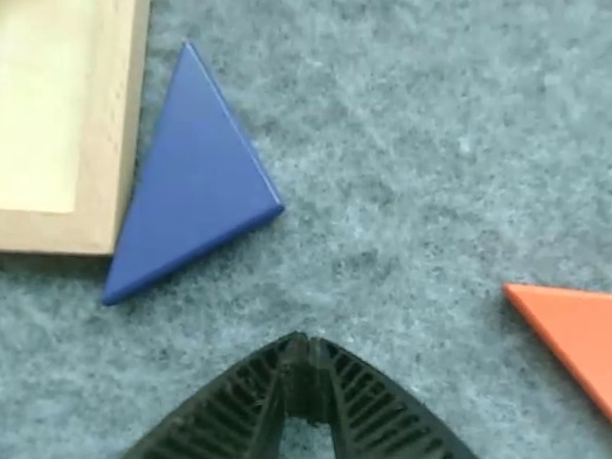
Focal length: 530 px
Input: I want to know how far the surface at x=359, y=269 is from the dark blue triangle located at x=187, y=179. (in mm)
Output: 46 millimeters
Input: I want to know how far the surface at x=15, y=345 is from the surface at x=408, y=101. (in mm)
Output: 114 millimeters
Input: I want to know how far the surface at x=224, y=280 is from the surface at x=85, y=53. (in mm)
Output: 68 millimeters
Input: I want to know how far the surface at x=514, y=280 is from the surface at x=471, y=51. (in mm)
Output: 60 millimeters
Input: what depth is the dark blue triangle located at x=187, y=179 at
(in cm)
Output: 12.6 centimeters
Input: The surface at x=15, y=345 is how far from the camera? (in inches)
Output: 5.2 inches
